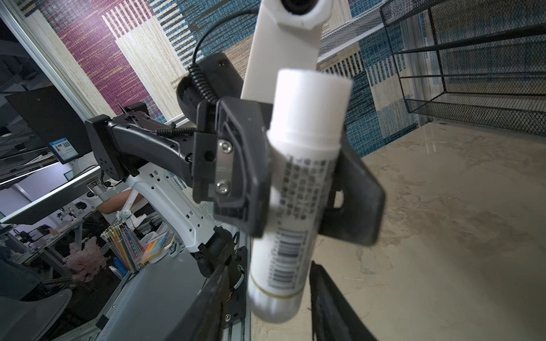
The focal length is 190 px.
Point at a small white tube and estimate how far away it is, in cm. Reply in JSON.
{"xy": [301, 192], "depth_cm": 6.0}
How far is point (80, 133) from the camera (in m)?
0.686
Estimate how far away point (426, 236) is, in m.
0.359
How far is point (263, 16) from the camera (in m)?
0.108
